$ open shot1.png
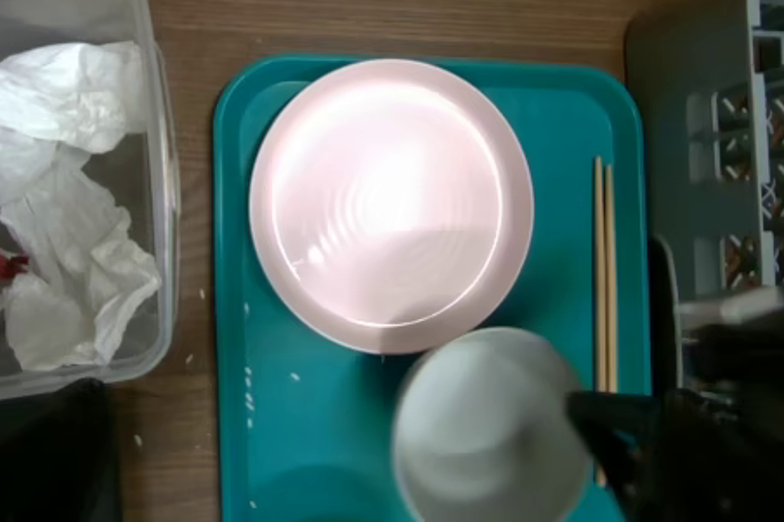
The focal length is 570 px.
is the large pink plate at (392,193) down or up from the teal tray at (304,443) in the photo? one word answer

up

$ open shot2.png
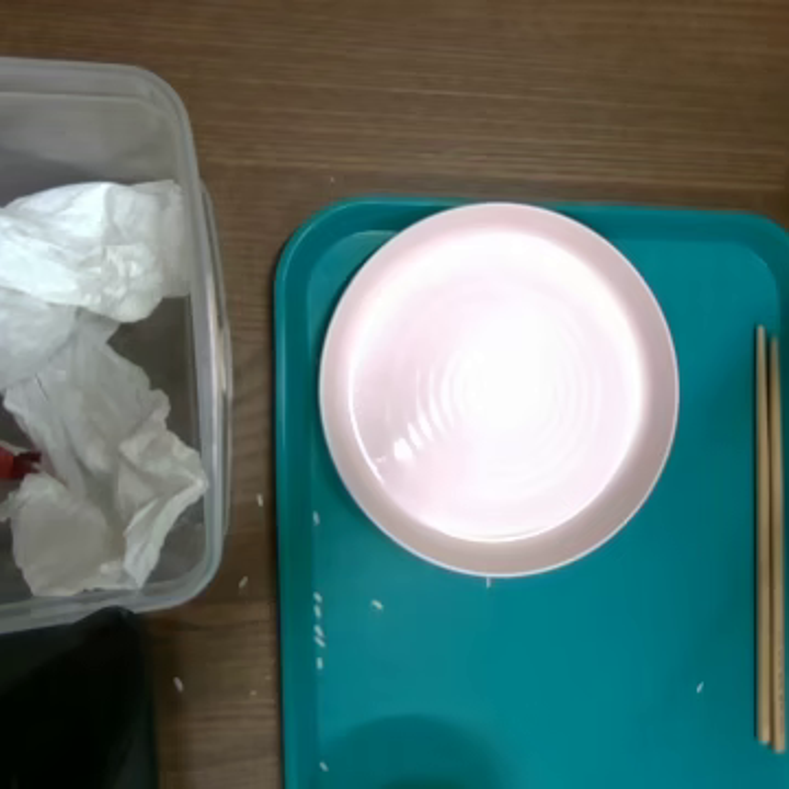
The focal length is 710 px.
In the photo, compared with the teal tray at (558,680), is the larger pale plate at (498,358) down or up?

up

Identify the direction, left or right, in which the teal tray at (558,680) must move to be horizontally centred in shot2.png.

left

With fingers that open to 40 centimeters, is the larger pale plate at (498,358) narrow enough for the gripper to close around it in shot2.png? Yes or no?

yes

